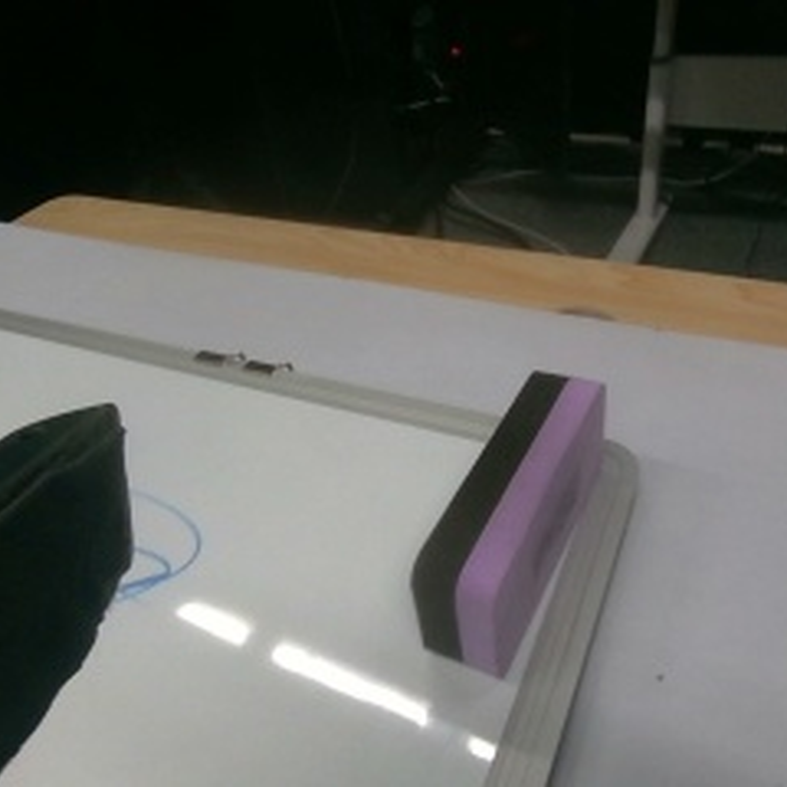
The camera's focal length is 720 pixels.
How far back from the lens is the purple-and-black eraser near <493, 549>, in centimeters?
Approximately 21.8cm.
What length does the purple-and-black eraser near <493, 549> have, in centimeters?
Estimated 11.1cm.
